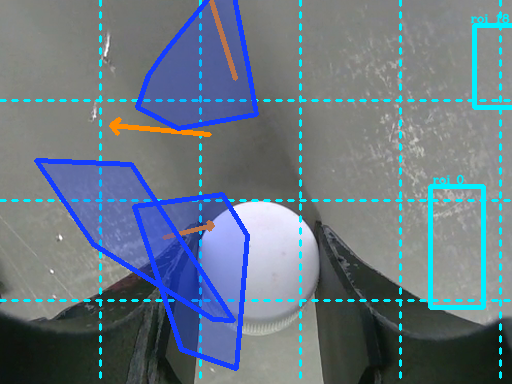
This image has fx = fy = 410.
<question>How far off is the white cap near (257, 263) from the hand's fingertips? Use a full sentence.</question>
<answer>The gap from the gripper tips to the white cap near (257, 263) is around 1.0 inches.</answer>
